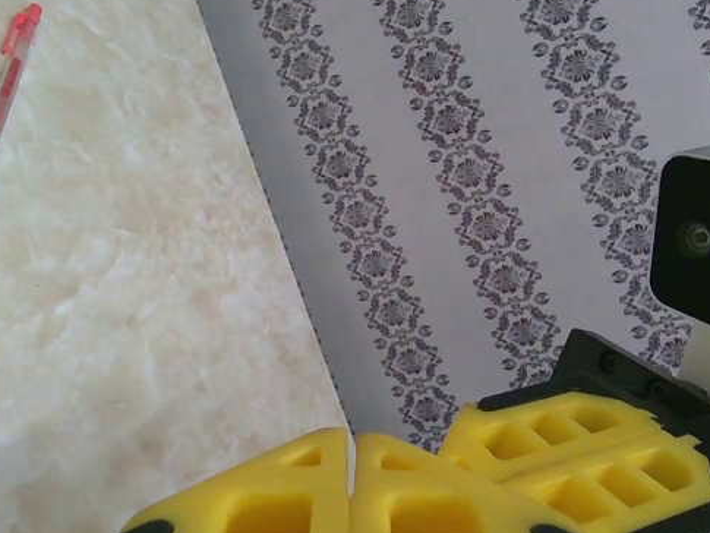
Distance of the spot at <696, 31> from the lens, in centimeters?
51.8cm
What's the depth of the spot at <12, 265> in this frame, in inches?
12.8in
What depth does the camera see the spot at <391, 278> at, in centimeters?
65.6cm
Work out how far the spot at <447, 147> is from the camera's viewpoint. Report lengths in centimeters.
61.2cm
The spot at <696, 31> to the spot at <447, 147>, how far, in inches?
9.8in
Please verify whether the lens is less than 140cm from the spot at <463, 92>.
Yes
